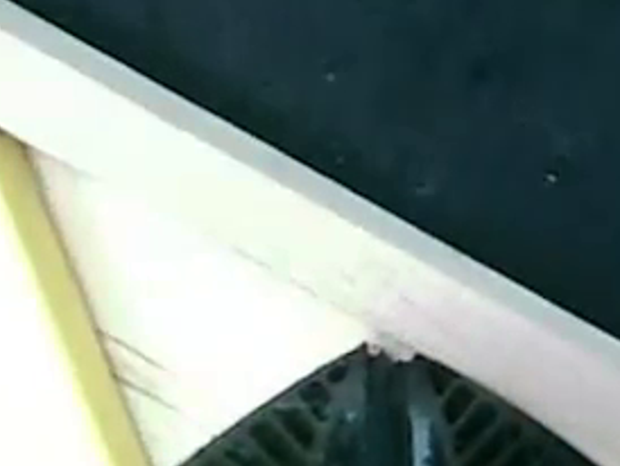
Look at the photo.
Q1. What's the z-distance of point (145, 161) from the camera, in cm?
A1. 11.2 cm

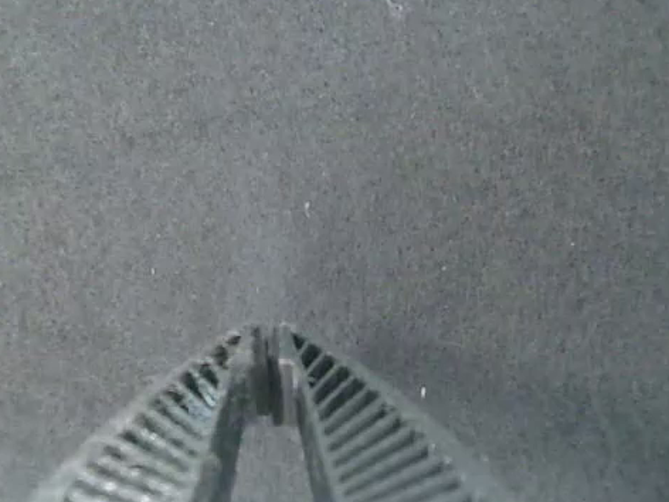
Q2. What's the z-distance of point (590, 162) from the camera, in cm?
A2. 14.1 cm

